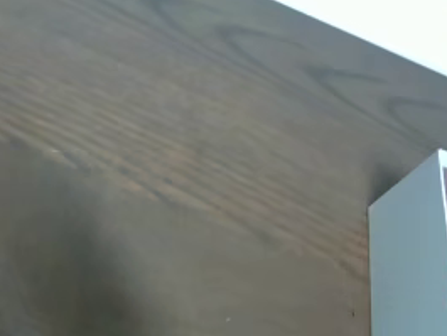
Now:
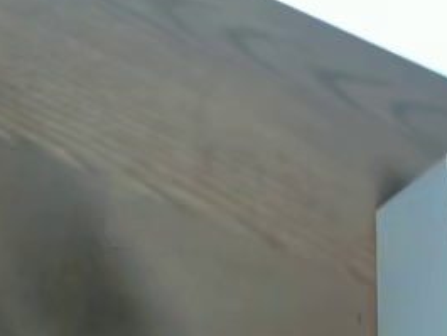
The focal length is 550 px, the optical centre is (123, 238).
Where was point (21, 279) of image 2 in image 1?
[14, 279]
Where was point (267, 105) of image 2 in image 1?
[259, 102]
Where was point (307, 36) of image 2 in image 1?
[299, 33]
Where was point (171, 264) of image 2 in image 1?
[164, 262]
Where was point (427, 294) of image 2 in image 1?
[420, 289]
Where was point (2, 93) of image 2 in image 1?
out of view
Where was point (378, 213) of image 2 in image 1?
[370, 209]
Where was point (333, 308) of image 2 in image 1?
[327, 304]
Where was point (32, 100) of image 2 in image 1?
[24, 100]
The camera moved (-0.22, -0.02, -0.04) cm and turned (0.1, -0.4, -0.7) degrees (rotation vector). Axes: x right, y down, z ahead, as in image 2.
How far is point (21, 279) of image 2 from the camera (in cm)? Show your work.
Same point in image 1: (14, 279)
Lens distortion: small
Without the rotation = (14, 279) rotated by (-0.1, 0.4, 0.7) degrees = (17, 279)
Parallax in x = 17 - 21 = -4 px, too small to triangulate
Depth by eye ~ 38.7 cm
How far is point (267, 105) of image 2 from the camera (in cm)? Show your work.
Same point in image 1: (259, 102)
Lens distortion: small
Without the rotation = (259, 102) rotated by (-0.1, 0.4, 0.7) degrees = (265, 104)
Parallax in x = 265 - 267 = -2 px, too small to triangulate
Depth by eye ~ 54.6 cm
